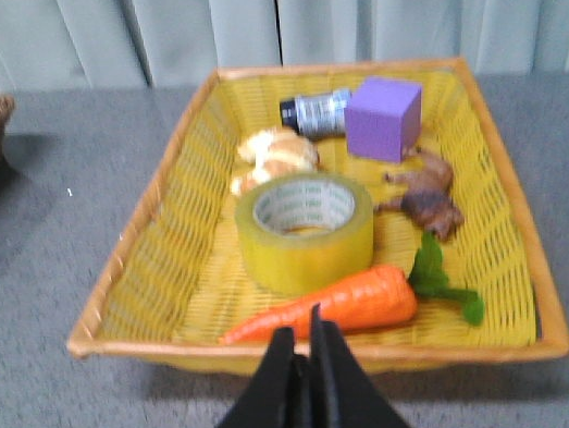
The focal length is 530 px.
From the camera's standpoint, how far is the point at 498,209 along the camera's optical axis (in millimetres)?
399

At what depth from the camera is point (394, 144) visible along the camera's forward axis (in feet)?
1.701

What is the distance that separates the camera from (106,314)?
0.345 metres

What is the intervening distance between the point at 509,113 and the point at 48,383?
544mm

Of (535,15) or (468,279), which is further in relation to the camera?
(535,15)

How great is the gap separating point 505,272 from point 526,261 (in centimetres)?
2.0

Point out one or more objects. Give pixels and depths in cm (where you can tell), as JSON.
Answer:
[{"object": "tape", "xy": [305, 232]}, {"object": "brown toy animal", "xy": [427, 194], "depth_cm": 45.0}, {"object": "purple block", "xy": [383, 118], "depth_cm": 50.5}, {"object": "orange toy carrot", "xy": [333, 306], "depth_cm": 35.9}, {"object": "yellow basket", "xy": [147, 256], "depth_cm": 40.3}, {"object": "small bottle", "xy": [318, 111], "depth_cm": 56.1}]

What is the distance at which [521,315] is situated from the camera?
328mm

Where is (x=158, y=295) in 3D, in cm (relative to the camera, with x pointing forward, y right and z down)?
(39.4, -9.2, 6.0)

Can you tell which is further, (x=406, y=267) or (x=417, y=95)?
(x=417, y=95)

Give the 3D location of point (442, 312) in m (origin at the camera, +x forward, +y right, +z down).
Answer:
(0.379, 0.112, 0.070)

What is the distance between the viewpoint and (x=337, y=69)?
58.9cm

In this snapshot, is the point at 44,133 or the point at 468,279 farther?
the point at 44,133

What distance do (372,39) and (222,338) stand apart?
49.2 centimetres

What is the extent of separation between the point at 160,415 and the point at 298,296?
126 mm

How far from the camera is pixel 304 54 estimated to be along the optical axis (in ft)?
2.384

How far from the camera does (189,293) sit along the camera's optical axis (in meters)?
0.419

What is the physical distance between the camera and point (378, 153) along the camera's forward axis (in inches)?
21.11
